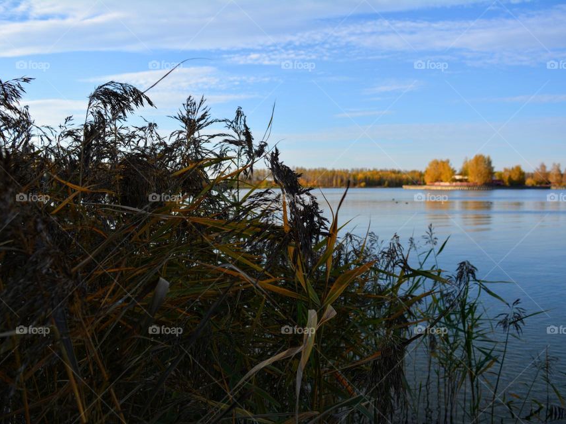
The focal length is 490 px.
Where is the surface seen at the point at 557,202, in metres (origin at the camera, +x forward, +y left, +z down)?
(37.37, -20.84, -0.73)

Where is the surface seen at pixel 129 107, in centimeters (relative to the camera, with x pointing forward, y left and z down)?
(244, 76, -52)

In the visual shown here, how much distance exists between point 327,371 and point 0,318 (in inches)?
58.2

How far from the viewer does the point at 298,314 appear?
2181mm

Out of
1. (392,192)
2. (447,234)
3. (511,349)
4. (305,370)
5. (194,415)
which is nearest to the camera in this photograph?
(194,415)

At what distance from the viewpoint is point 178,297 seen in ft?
6.52

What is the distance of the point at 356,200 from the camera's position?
37.2 m

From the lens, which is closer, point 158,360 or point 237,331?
point 158,360

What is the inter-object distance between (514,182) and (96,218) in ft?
258

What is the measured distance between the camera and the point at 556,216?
958 inches

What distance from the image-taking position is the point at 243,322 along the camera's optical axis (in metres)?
2.39

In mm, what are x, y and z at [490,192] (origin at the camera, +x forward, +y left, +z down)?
(60285, -25461, -2395)

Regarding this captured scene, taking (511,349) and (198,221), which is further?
(511,349)

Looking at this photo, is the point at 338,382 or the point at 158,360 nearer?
the point at 158,360

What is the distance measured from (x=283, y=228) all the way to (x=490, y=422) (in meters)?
4.08

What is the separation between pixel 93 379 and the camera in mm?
1513

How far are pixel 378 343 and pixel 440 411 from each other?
2972mm

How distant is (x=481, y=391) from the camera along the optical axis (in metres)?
5.18

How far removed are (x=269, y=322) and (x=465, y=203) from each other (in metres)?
36.2

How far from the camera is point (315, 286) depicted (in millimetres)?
2405

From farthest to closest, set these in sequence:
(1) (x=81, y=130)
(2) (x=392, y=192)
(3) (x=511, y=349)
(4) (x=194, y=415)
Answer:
1. (2) (x=392, y=192)
2. (3) (x=511, y=349)
3. (1) (x=81, y=130)
4. (4) (x=194, y=415)

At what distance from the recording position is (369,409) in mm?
3273

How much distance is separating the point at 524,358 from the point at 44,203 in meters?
6.27
